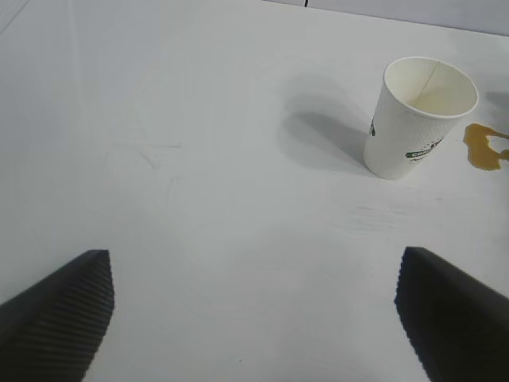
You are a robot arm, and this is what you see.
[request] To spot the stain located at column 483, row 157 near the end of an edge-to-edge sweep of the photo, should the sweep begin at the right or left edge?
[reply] Left.
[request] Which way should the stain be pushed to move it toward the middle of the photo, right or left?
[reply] Left.
